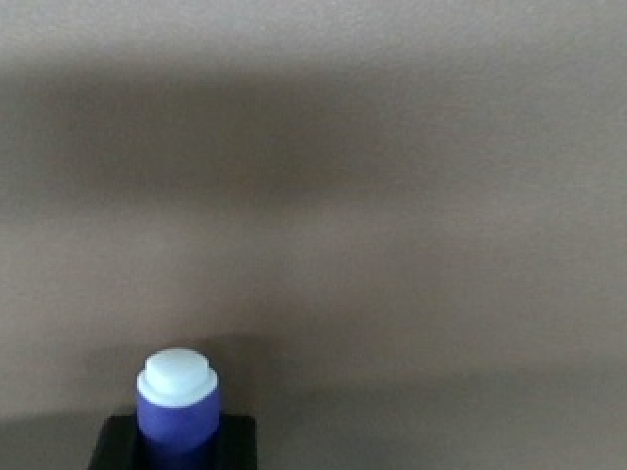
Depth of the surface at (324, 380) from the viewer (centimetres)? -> 16 centimetres
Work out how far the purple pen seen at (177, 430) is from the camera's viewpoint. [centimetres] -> 14 centimetres
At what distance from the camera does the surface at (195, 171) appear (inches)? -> 6 inches
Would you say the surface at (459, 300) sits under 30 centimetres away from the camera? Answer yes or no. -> yes
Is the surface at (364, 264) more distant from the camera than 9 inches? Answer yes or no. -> no
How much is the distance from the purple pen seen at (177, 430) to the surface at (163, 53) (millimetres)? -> 69 millimetres
